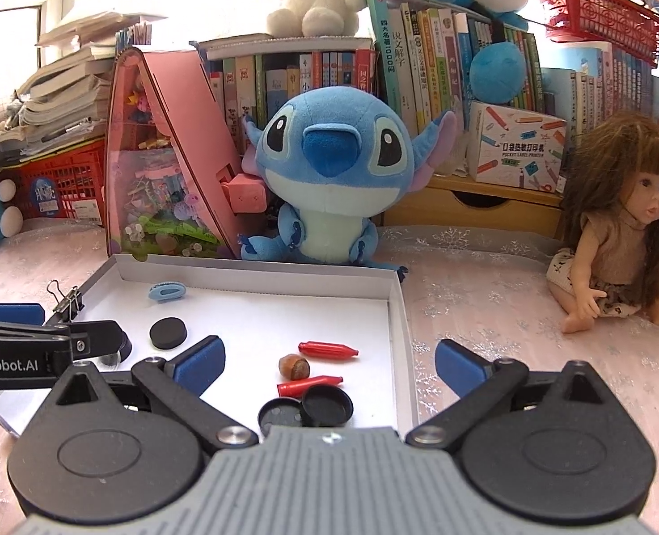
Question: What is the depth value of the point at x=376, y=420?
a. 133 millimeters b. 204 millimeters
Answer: b. 204 millimeters

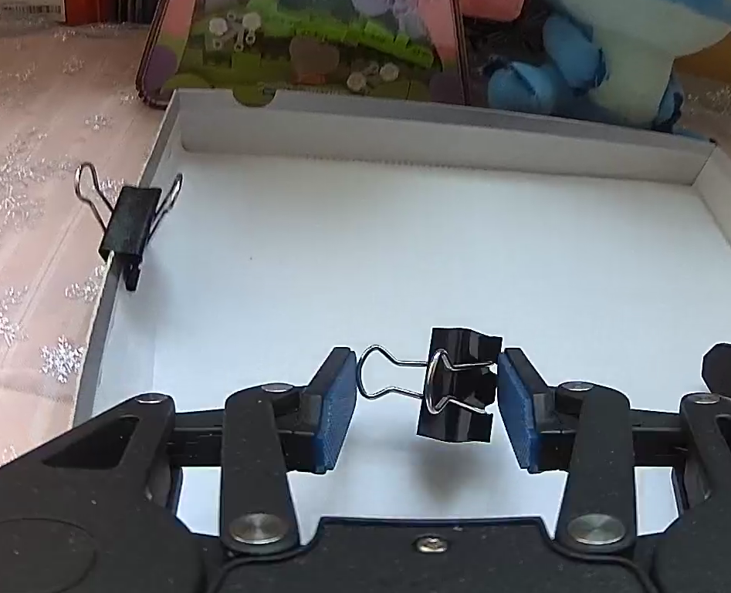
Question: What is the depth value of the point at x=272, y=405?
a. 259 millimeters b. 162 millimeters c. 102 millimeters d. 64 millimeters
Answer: c. 102 millimeters

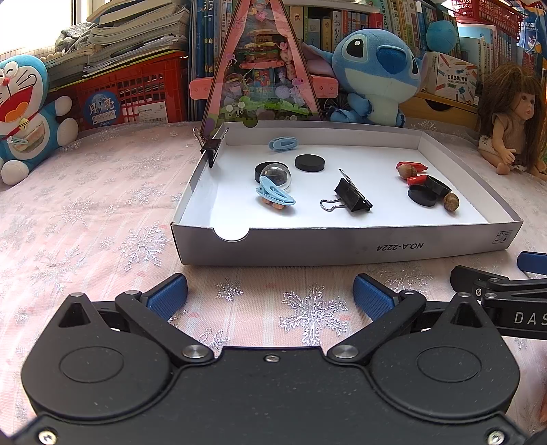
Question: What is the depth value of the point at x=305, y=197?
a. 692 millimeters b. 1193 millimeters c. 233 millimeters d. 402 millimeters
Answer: c. 233 millimeters

